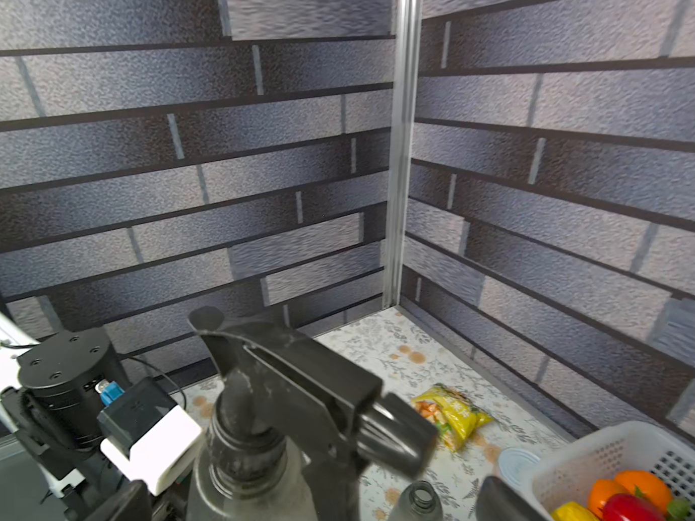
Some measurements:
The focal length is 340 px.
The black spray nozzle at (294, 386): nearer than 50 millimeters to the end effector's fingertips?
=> yes
